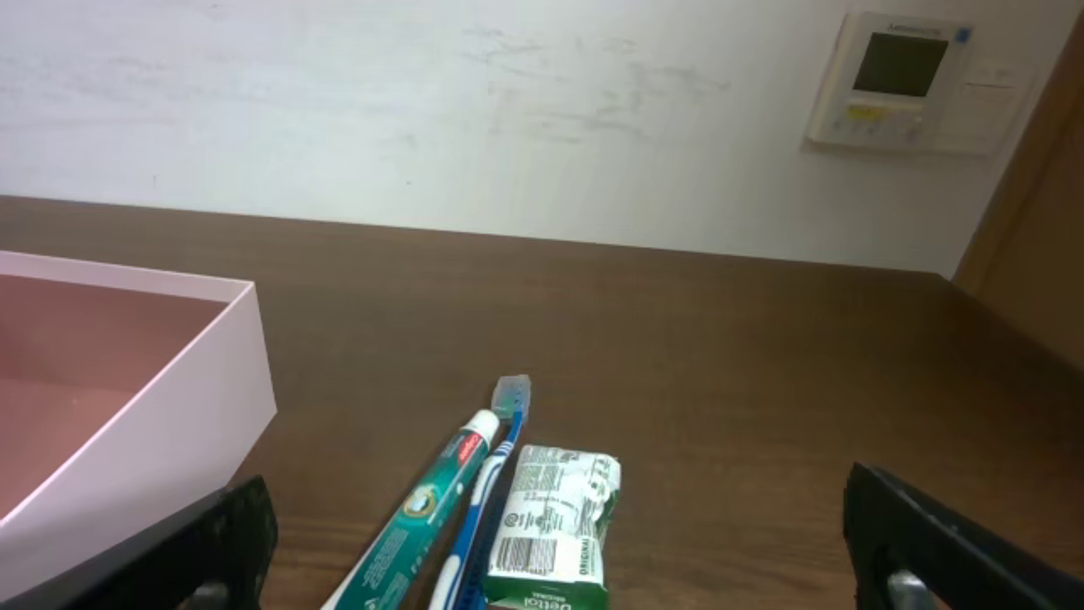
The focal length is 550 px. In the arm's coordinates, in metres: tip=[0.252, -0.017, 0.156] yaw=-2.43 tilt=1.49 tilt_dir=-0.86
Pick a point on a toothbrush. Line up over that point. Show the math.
Toothbrush: at (510, 404)
Going straight down, the gripper lands: below the image
Gap right in the image ≈ -0.002 m
Gap up in the image ≈ 0.212 m
Image right, in the arm's axes = (cos(yaw), sin(yaw)) = (cos(-2.43), sin(-2.43)) = (-0.757, -0.653)
Image up, in the arm's axes = (-sin(yaw), cos(yaw)) = (0.653, -0.757)
Move = gap right × image right + gap up × image up = -0.002 × (-0.757, -0.653) + 0.212 × (0.653, -0.757) = (0.140, -0.159) m
Goal = tip + move = (0.252, -0.017) + (0.140, -0.159) = (0.392, -0.176) m
Distance to move = √(0.140² + (-0.159)²) = 0.212 m
Lined up before moving (within 0.02 m)? 0.212 ≥ 0.02, so no
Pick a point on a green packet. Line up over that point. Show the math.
Green packet: at (544, 575)
Going straight down, the gripper lands: below the image
Gap right in the image ≈ 0.018 m
Gap up in the image ≈ 0.081 m
Image right, in the arm's axes = (cos(yaw), sin(yaw)) = (cos(-2.43), sin(-2.43)) = (-0.757, -0.653)
Image up, in the arm's axes = (-sin(yaw), cos(yaw)) = (0.653, -0.757)
Move = gap right × image right + gap up × image up = 0.018 × (-0.757, -0.653) + 0.081 × (0.653, -0.757) = (0.039, -0.073) m
Goal = tip + move = (0.252, -0.017) + (0.039, -0.073) = (0.291, -0.090) m
Distance to move = √(0.039² + (-0.073)²) = 0.083 m
Lined up before moving (within 0.02 m)? 0.083 ≥ 0.02, so no
